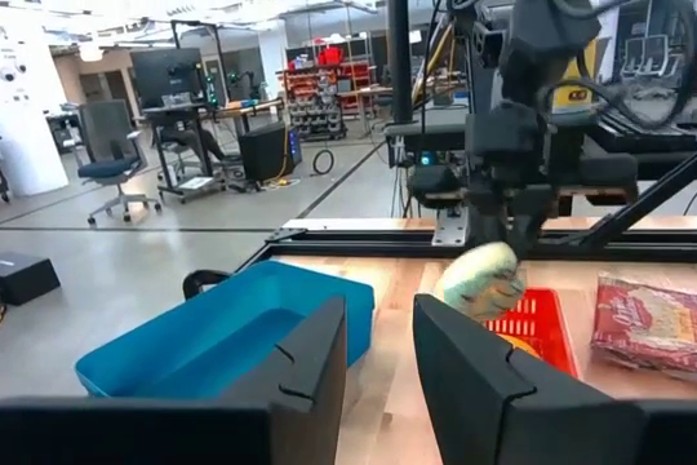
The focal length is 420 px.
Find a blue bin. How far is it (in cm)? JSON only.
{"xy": [190, 350], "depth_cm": 48.2}
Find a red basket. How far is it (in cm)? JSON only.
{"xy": [531, 322], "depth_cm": 43.0}
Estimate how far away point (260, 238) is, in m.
3.179
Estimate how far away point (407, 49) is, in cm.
98.4
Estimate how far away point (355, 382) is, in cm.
42.3
